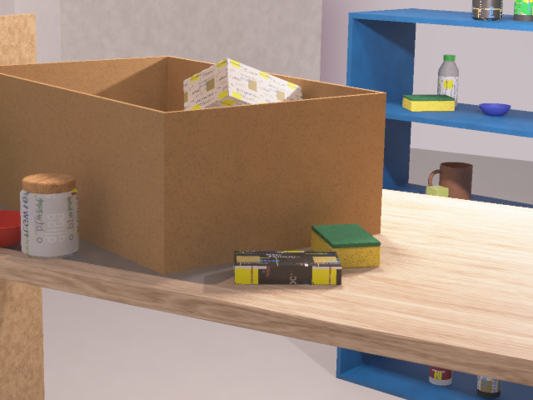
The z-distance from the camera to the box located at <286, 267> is 1.5 metres.
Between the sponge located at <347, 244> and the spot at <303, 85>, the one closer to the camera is the sponge located at <347, 244>.
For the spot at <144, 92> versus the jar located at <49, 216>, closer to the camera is the jar located at <49, 216>.
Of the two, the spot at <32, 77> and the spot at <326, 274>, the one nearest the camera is the spot at <326, 274>.
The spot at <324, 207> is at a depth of 1.7 metres.
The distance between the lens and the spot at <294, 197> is 1.7 metres.
